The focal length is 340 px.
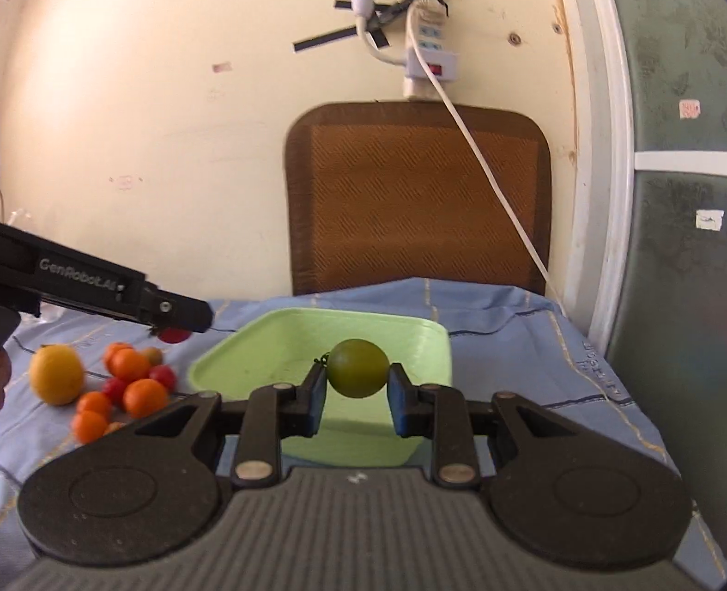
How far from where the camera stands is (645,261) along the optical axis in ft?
1.046

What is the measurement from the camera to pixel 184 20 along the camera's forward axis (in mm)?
388

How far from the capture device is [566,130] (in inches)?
16.68

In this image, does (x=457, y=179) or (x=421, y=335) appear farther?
(x=457, y=179)

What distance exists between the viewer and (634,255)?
34.0 cm

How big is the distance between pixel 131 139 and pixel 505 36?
2.106ft

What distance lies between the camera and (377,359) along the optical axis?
0.142 m

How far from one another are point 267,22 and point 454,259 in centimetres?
47.0

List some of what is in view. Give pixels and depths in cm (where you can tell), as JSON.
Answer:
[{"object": "large yellow fruit", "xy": [57, 374]}, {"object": "green tomato", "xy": [359, 375], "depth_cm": 13.8}, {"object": "white power strip", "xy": [428, 58], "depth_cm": 35.0}, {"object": "brown cushion", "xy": [416, 197], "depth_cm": 45.5}, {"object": "pale green tray", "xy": [317, 326], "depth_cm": 34.3}, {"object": "cream wall", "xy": [155, 132], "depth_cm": 45.4}]

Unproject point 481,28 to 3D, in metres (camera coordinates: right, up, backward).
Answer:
(0.182, 0.402, -0.384)

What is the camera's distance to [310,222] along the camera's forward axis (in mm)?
471

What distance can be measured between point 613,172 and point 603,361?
0.847 ft

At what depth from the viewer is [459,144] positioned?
0.422 metres

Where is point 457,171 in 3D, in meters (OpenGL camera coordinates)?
(0.128, 0.168, -0.438)

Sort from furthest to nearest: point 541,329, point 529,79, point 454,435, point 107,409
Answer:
point 529,79
point 541,329
point 107,409
point 454,435

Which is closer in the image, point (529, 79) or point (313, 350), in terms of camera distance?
point (313, 350)

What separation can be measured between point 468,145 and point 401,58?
5.79 inches

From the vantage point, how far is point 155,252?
0.518 meters
